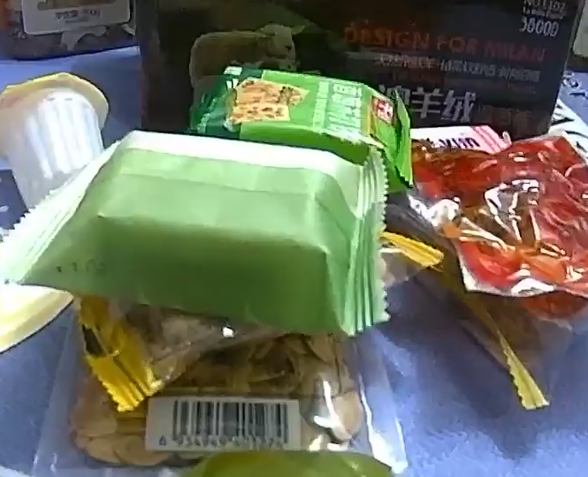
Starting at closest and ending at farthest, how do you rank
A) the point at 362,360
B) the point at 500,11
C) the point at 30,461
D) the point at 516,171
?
the point at 30,461 < the point at 362,360 < the point at 516,171 < the point at 500,11

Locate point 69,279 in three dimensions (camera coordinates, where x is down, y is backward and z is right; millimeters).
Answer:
(9, -148, -52)

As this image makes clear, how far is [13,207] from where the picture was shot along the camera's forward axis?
0.753 ft

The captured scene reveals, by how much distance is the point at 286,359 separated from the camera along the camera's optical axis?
7.00 inches

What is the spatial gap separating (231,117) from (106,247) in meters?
0.085

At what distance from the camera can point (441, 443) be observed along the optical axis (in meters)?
0.171

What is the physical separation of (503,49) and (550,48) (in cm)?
2.5

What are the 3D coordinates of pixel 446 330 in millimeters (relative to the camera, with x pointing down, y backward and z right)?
(28, -205, 48)

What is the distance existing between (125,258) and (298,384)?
0.059 m

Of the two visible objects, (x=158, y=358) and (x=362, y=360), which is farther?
(x=362, y=360)

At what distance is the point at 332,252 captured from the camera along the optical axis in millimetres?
151

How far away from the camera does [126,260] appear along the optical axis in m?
0.147

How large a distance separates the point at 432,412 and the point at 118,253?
0.096 metres

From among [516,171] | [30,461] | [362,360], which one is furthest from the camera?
[516,171]

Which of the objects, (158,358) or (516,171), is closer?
(158,358)

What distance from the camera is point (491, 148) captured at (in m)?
0.250

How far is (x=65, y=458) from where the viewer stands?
15.0 centimetres

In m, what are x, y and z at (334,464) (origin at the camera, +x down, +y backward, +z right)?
(0.053, -0.152, 0.011)

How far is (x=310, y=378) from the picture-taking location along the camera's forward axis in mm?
176

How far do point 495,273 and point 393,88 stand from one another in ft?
0.432

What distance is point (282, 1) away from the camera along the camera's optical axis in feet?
0.844

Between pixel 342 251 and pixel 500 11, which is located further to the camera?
pixel 500 11

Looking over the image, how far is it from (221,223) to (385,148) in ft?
0.286
